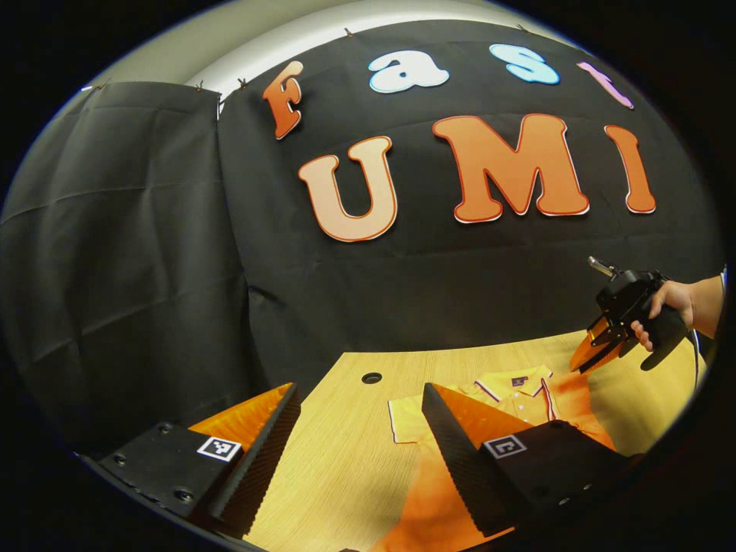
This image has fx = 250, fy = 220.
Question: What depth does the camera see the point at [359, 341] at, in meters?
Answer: 0.713

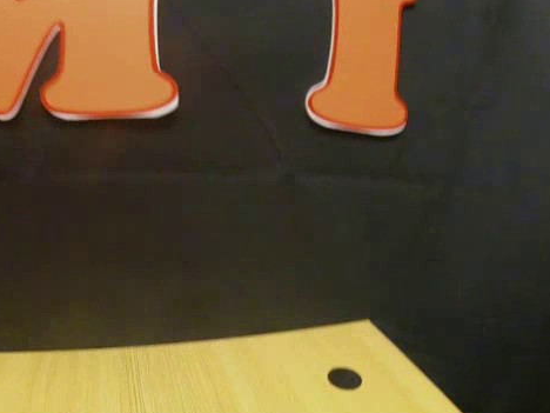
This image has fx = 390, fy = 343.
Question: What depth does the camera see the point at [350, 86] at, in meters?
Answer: 0.472

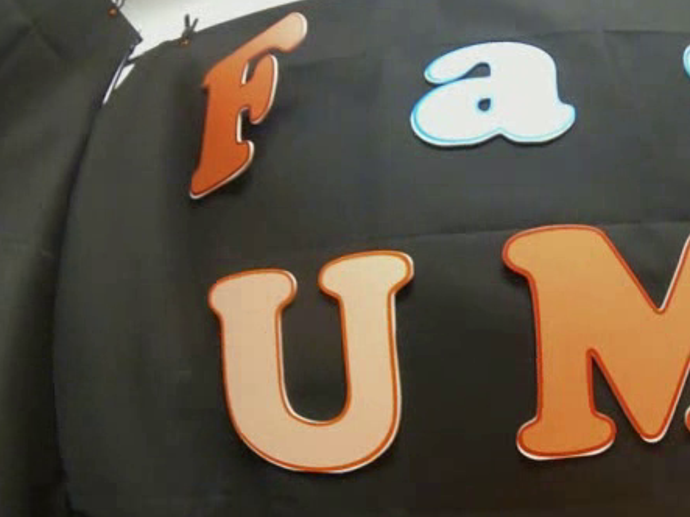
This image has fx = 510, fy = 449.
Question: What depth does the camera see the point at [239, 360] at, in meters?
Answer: 0.600

